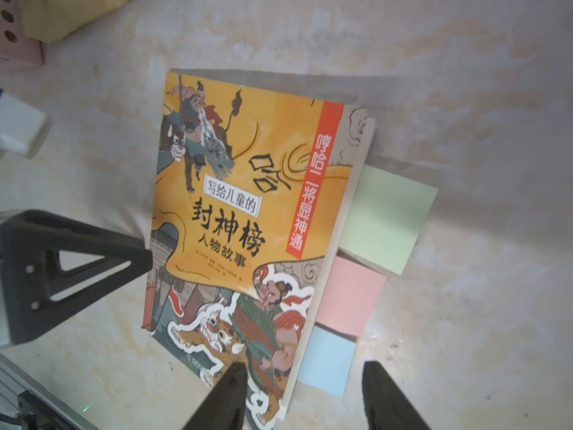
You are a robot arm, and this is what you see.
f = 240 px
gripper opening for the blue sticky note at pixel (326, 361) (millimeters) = 36
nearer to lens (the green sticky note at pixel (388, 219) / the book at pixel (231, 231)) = green sticky note
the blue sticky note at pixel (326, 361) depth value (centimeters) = 19
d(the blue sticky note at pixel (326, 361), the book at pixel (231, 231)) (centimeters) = 12
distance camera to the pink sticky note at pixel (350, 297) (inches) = 7
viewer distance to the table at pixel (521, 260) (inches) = 5
